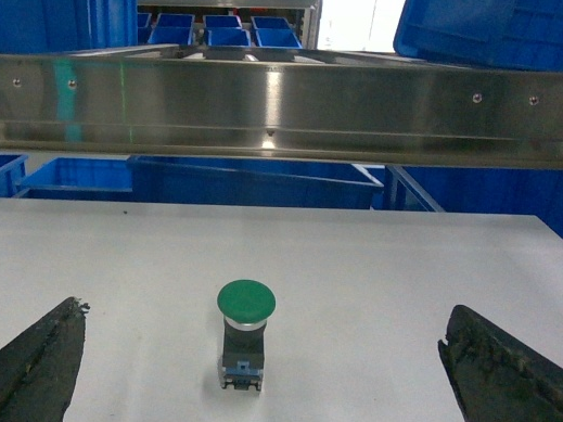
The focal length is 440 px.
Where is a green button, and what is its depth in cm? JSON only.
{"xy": [245, 301], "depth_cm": 29.2}
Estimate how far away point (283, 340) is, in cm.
35.3
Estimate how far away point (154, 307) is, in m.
0.384
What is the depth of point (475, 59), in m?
0.535
